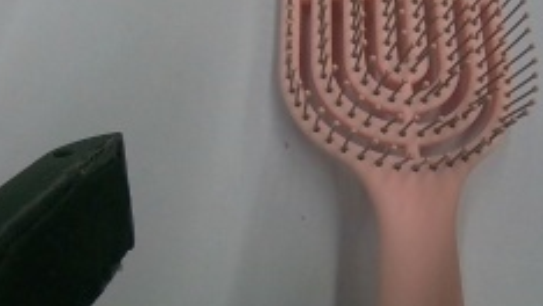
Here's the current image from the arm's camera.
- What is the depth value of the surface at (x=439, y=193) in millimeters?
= 127
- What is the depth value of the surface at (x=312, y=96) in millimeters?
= 146
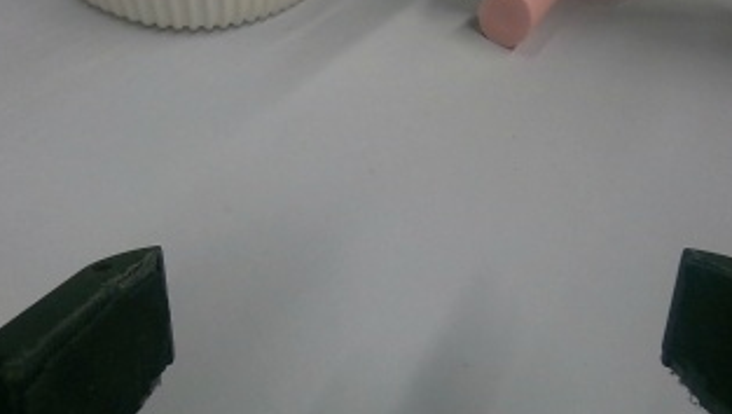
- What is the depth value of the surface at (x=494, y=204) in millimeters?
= 210
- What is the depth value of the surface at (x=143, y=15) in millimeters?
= 243
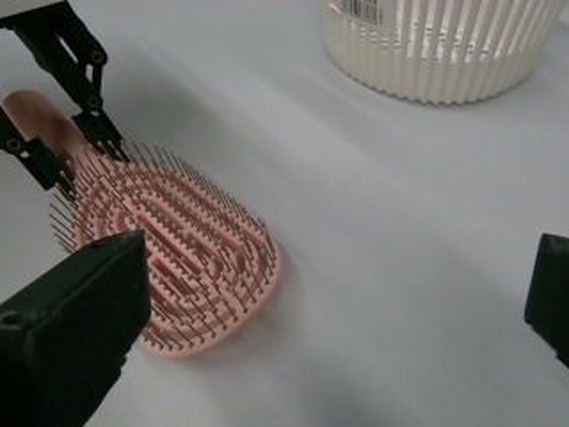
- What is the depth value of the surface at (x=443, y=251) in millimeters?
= 173
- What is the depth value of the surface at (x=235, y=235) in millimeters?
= 178
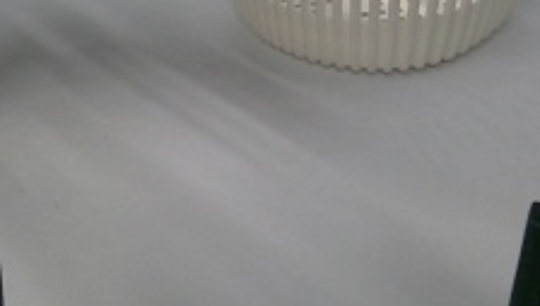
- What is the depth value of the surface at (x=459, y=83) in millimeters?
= 249
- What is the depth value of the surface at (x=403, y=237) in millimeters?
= 195
